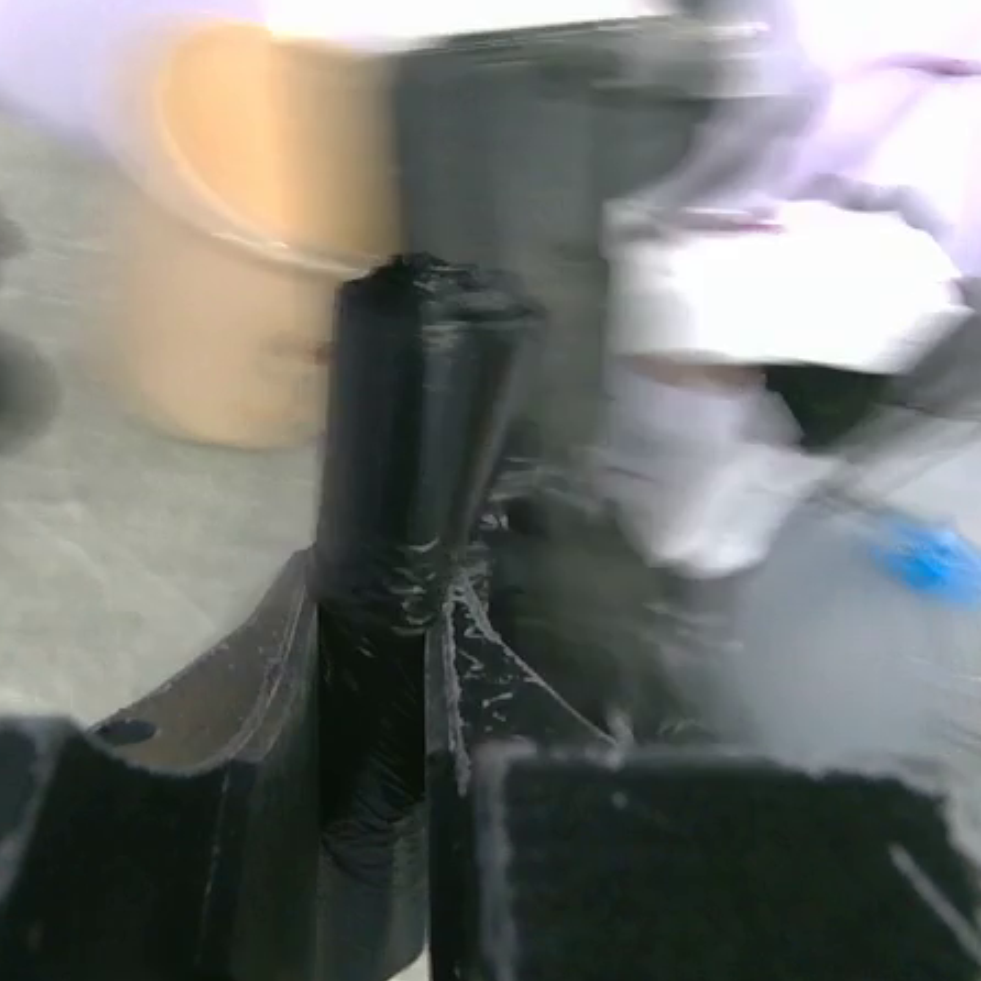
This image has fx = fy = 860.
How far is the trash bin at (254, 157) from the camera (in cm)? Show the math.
True span ≈ 30.9 cm
Opposite edges: (245, 447), (265, 32)
Span in the image = sqrt((265 - 245)^2 + (447 - 32)^2) = 415 px
Depth = focal length * true span / span in the image = 860 * 30.9 / 415 = 64.0 cm
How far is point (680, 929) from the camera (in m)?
0.030
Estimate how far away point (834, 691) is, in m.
0.883
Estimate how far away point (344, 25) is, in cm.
73.7
